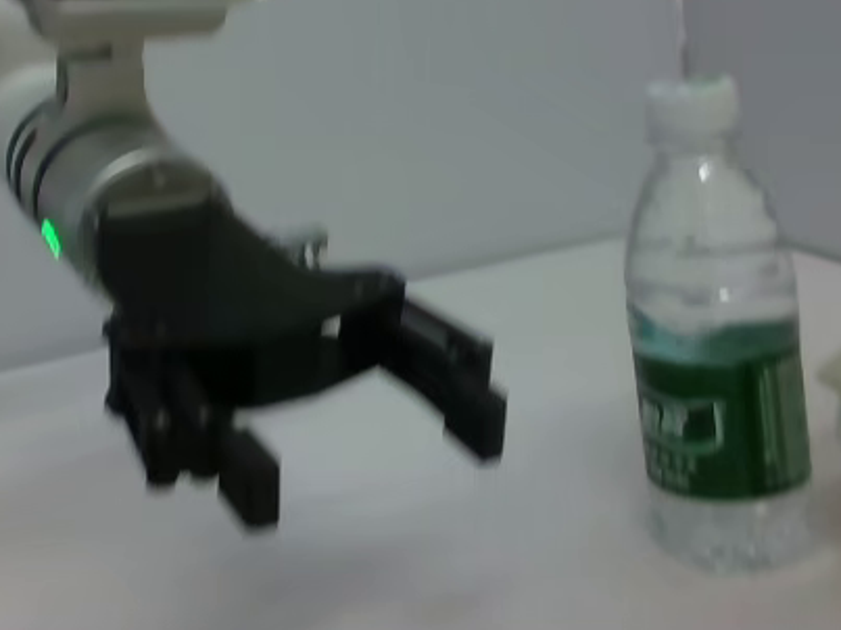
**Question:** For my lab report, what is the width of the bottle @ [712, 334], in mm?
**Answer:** 58

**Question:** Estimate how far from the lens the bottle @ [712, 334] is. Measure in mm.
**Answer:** 438

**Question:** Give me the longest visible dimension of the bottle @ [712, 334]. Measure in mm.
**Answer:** 176

